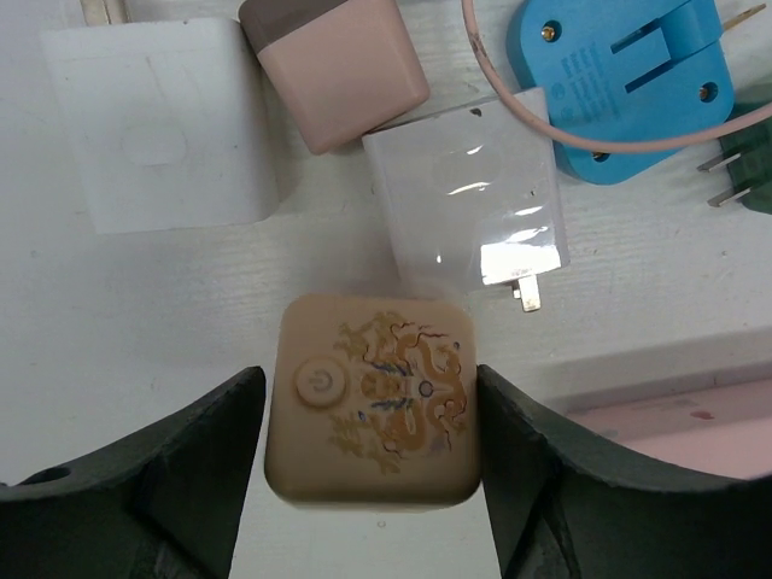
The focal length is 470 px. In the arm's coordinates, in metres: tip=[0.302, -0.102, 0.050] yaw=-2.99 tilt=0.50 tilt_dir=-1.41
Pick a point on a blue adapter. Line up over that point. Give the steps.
Blue adapter: at (627, 85)
Spot straight below the gripper: (367, 371)
Offset right in the image ≈ 0.080 m
Offset up in the image ≈ 0.086 m
Image right, in the arm's axes = (cos(yaw), sin(yaw)) = (cos(-2.99), sin(-2.99)) = (-0.989, -0.151)
Image up, in the arm's axes = (-sin(yaw), cos(yaw)) = (0.151, -0.989)
Move = offset right · image right + offset up · image up = 0.080 · (-0.989, -0.151) + 0.086 · (0.151, -0.989) = (-0.066, -0.097) m
Goal = tip + move = (0.302, -0.102) + (-0.066, -0.097) = (0.236, -0.199) m
Distance to move = √((-0.066)² + (-0.097)²) = 0.117 m
Lined up before moving (within 0.02 m)? 0.117 ≥ 0.02, so no
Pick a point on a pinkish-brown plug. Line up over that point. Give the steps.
Pinkish-brown plug: at (334, 66)
Spot straight below the gripper: (367, 371)
Offset right in the image ≈ -0.009 m
Offset up in the image ≈ 0.088 m
Image right, in the arm's axes = (cos(yaw), sin(yaw)) = (cos(-2.99), sin(-2.99)) = (-0.989, -0.151)
Image up, in the arm's axes = (-sin(yaw), cos(yaw)) = (0.151, -0.989)
Move = offset right · image right + offset up · image up = -0.009 · (-0.989, -0.151) + 0.088 · (0.151, -0.989) = (0.022, -0.086) m
Goal = tip + move = (0.302, -0.102) + (0.022, -0.086) = (0.324, -0.188) m
Distance to move = √(0.022² + (-0.086)²) = 0.089 m
Lined up before moving (within 0.02 m)? 0.089 ≥ 0.02, so no
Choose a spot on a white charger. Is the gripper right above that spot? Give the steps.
White charger: at (163, 127)
Spot straight below the gripper: (367, 371)
Offset right in the image ≈ -0.056 m
Offset up in the image ≈ 0.072 m
Image right, in the arm's axes = (cos(yaw), sin(yaw)) = (cos(-2.99), sin(-2.99)) = (-0.989, -0.151)
Image up, in the arm's axes = (-sin(yaw), cos(yaw)) = (0.151, -0.989)
Move = offset right · image right + offset up · image up = -0.056 · (-0.989, -0.151) + 0.072 · (0.151, -0.989) = (0.066, -0.063) m
Goal = tip + move = (0.302, -0.102) + (0.066, -0.063) = (0.368, -0.165) m
Distance to move = √(0.066² + (-0.063)²) = 0.091 m
Lined up (within 0.02 m)? 0.091 ≥ 0.02, so no
